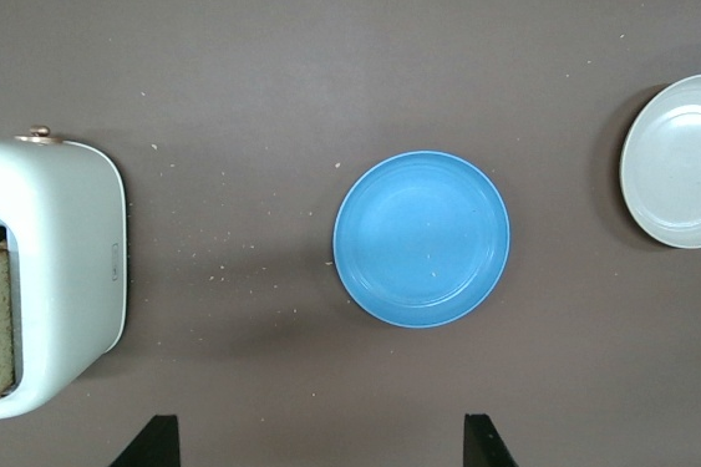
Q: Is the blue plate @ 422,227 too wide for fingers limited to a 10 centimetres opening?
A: Yes
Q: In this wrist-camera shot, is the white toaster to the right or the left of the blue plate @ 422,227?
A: Left
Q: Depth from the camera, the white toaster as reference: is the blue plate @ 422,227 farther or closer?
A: Farther
